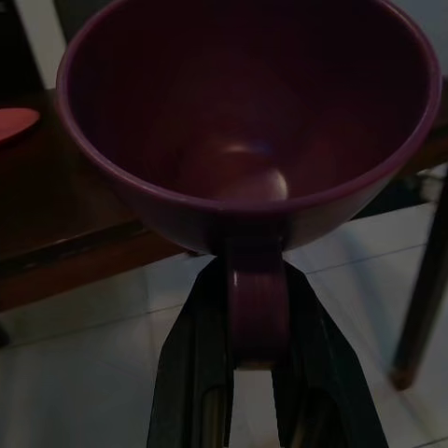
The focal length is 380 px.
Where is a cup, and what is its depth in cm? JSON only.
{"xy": [249, 121], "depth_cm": 15.5}
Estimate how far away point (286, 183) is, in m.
0.149
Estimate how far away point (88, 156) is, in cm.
7.5
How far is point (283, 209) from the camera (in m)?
0.069
